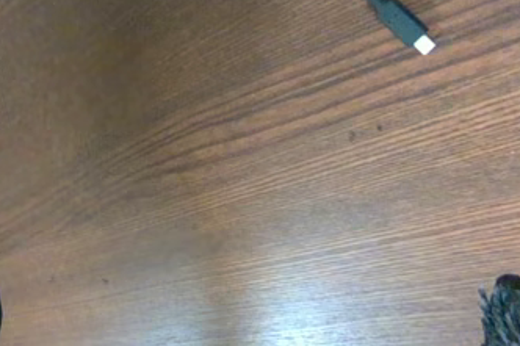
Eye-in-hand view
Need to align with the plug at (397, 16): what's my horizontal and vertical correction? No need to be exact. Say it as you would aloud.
right: seven centimetres, up: one centimetre
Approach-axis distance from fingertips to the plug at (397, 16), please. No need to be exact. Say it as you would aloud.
sixteen centimetres
